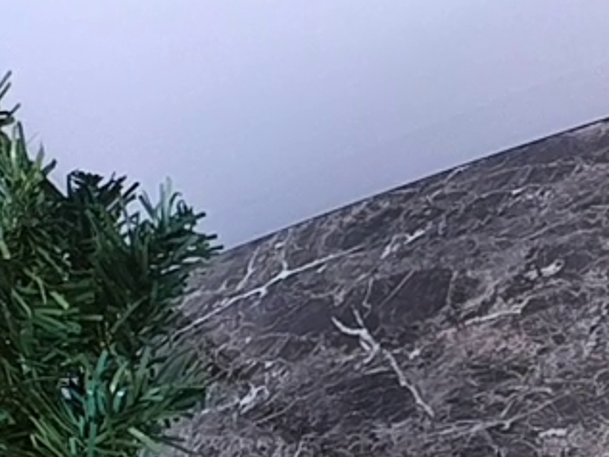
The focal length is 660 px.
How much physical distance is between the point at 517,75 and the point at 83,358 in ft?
1.563

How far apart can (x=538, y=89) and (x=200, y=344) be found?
0.412m

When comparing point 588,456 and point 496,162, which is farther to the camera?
point 496,162

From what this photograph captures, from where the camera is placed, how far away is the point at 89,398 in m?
0.170

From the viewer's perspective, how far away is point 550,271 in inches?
16.19

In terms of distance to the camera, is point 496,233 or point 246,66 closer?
point 496,233

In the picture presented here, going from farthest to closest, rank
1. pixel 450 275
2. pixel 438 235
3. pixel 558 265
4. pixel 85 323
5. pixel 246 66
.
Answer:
pixel 246 66, pixel 438 235, pixel 450 275, pixel 558 265, pixel 85 323

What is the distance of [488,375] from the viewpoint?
378 millimetres

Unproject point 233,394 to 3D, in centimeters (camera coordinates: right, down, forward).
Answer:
(-6.2, 14.1, 55.1)

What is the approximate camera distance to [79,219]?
200 mm

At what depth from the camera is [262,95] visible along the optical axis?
0.674 m

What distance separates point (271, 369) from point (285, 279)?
12.8 centimetres

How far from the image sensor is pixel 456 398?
14.93 inches

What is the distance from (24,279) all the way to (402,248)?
40.5 centimetres

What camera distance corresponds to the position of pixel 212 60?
0.668m

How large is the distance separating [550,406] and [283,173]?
1.520ft

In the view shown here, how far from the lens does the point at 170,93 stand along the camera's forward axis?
28.27 inches

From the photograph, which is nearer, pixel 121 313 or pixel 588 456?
pixel 121 313

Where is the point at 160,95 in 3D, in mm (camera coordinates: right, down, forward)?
(-163, -152, 727)

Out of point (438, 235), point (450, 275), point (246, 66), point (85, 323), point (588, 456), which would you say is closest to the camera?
point (85, 323)

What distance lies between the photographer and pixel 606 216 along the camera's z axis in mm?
416

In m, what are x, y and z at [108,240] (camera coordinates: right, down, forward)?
(-0.061, 0.003, 0.200)
